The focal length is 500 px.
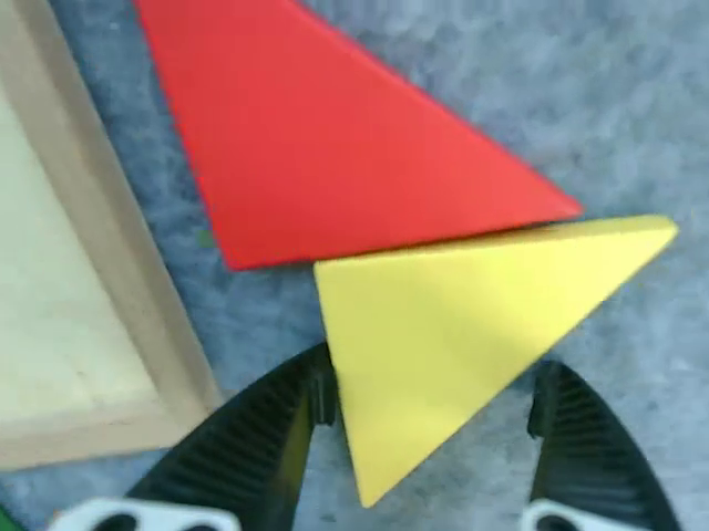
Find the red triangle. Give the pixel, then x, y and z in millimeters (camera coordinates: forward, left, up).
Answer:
[322, 155], at (88, 8, 20)

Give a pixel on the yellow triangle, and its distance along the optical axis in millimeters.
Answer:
[465,321], 98 millimeters

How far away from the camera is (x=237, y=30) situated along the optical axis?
0.081 metres

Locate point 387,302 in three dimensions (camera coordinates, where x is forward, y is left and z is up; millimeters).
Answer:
(98, -4, -7)

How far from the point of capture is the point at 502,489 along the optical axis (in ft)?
0.434

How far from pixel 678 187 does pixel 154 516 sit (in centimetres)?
10.7

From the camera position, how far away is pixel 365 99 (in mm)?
84

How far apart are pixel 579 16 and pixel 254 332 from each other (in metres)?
0.090

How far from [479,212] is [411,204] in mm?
12

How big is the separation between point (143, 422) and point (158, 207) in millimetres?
50

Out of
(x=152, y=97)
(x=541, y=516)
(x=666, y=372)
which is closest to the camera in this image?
(x=541, y=516)

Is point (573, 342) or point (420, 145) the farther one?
point (573, 342)

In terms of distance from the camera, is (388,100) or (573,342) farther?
(573,342)

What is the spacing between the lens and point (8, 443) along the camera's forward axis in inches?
4.70

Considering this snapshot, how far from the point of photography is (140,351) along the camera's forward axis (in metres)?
0.107

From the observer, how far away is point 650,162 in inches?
3.76

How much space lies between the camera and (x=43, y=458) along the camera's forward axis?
0.396 ft

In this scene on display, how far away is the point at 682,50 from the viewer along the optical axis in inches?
3.43

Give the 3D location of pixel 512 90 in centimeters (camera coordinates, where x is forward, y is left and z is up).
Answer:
(9.1, -2.6, 3.2)
